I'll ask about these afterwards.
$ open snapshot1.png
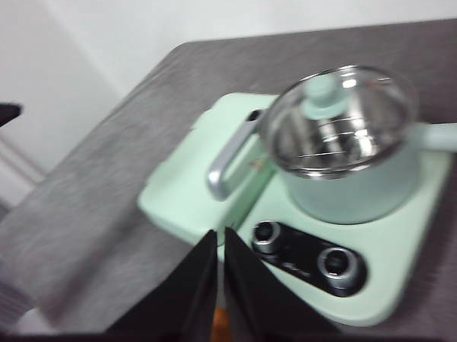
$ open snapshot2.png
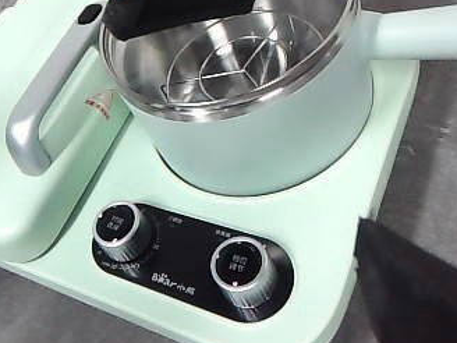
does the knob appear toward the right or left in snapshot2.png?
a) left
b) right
a
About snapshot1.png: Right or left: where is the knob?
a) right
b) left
a
